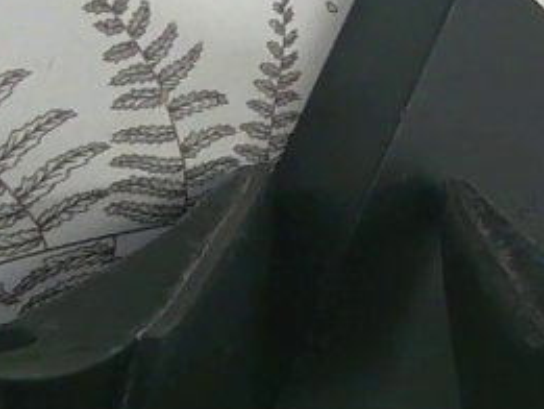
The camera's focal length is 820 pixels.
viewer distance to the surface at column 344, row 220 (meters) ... 0.141
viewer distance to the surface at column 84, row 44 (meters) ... 0.127
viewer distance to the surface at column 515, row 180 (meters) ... 0.164
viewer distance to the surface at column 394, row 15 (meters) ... 0.148
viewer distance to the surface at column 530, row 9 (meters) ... 0.153
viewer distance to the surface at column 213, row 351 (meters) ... 0.097
